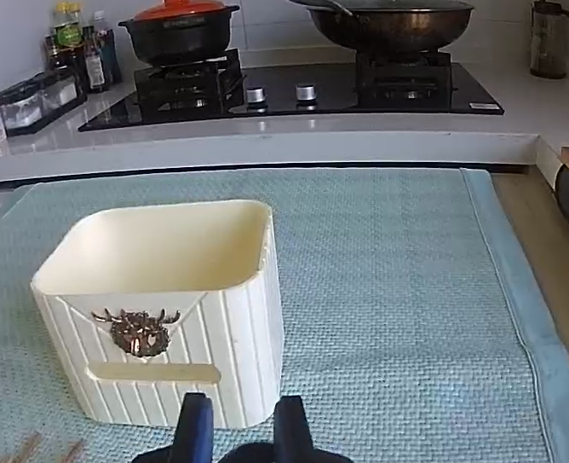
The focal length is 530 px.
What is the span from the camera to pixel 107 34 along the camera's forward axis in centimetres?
124.4

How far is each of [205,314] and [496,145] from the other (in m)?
0.575

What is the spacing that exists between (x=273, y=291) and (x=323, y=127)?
45.4 cm

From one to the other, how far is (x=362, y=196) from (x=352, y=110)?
0.705ft

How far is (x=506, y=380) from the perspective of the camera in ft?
1.227

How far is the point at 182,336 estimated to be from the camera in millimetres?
324

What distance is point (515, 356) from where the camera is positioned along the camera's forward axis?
0.395 meters

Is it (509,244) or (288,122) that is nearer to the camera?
(509,244)

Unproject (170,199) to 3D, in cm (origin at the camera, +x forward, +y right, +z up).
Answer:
(72.9, -16.0, 4.5)

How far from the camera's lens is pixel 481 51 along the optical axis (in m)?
1.189

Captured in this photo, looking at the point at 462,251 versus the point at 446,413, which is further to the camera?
the point at 462,251

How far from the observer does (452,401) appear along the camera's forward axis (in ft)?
1.215

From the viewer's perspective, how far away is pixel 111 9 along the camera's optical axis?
1258 millimetres

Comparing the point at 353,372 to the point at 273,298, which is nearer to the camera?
the point at 273,298

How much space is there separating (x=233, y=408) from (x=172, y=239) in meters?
0.152

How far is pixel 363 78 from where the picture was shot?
0.944 m

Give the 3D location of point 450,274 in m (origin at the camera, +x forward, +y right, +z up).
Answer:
(0.521, 0.171, -0.043)

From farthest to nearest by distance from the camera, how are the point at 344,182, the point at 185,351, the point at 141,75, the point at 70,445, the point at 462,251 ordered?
the point at 141,75, the point at 344,182, the point at 462,251, the point at 70,445, the point at 185,351

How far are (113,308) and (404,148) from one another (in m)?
0.547

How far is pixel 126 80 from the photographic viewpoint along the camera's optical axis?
133.2 cm

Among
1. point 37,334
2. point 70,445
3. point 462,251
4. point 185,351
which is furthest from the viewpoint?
point 462,251

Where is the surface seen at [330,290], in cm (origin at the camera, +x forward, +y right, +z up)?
(51.4, 4.6, -5.8)

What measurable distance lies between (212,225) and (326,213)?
26.0 cm
